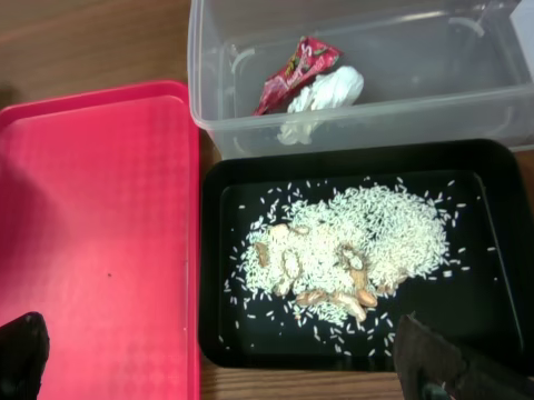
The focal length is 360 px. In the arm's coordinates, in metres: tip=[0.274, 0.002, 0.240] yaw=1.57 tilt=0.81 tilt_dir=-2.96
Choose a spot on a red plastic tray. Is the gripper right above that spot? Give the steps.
Red plastic tray: at (76, 248)
Spot straight below the gripper: (272, 337)
Gap right in the picture ~ -0.210 m
Gap up in the picture ~ 0.090 m
Picture right, in the arm's axes = (cos(yaw), sin(yaw)) = (cos(1.57), sin(1.57)) = (0.001, 1.000)
Picture up, in the arm's axes = (-sin(yaw), cos(yaw)) = (-1.000, 0.001)
Move = gap right * picture right + gap up * picture up = -0.210 * (0.001, 1.000) + 0.090 * (-1.000, 0.001) = (-0.090, -0.210) m
New position = tip + move = (0.274, 0.002) + (-0.090, -0.210) = (0.184, -0.208) m
Length of the move = sqrt((-0.090)**2 + (-0.210)**2) = 0.228 m
Lined up (within 0.02 m)? 0.228 >= 0.02, so no
